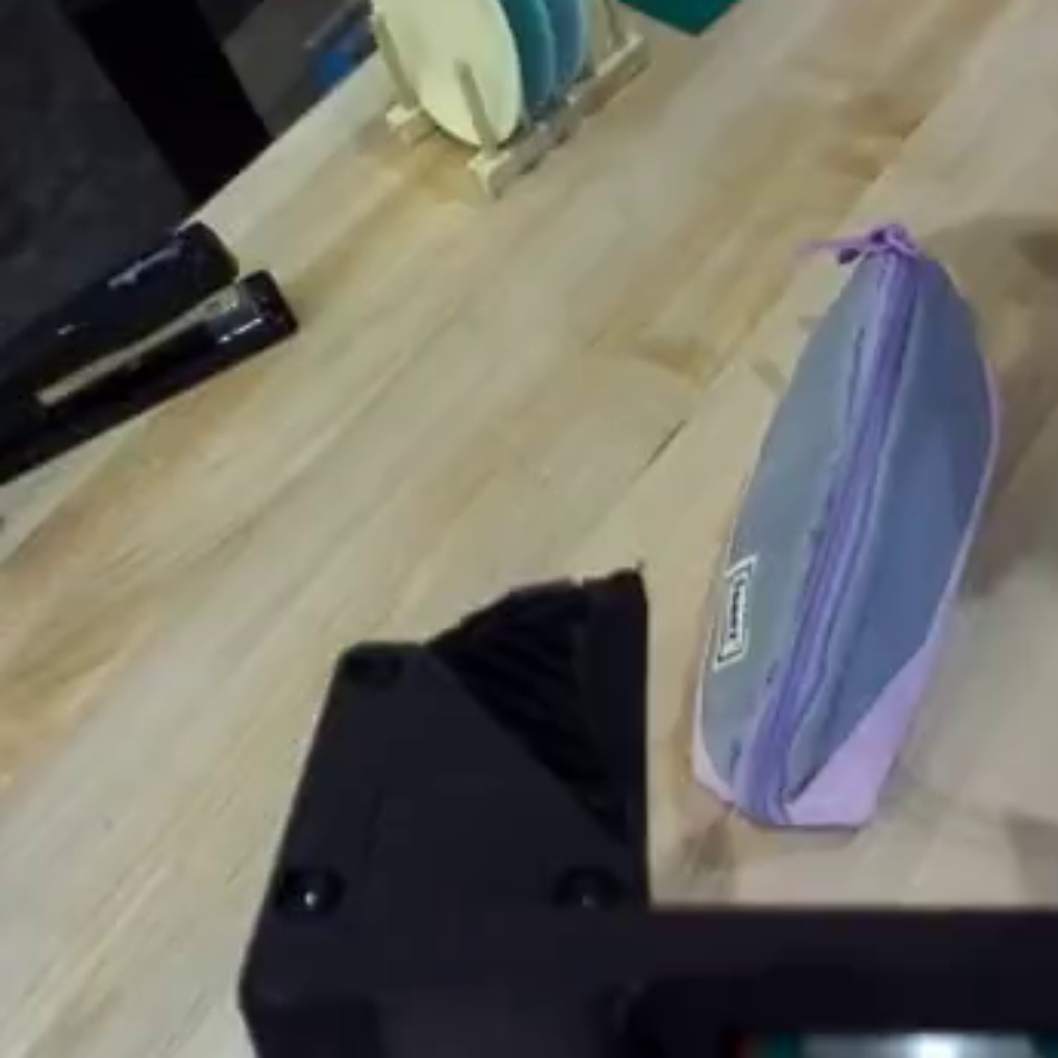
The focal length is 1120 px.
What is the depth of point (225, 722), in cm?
46.1
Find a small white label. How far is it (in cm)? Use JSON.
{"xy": [734, 614], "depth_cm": 39.3}
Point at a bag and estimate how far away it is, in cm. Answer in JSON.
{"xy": [872, 476], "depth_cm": 37.1}
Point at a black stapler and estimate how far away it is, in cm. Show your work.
Position in the image: (161, 323)
Endpoints: (66, 302), (127, 419)
Apparent size = √((127 - 66)² + (419 - 302)²) = 132 px
Real size ≈ 6.3 cm
Distance = focal length · real size / apparent size = 1120 · 6.3 / 132 = 53.5 cm
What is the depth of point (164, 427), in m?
0.546
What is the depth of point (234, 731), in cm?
45.8
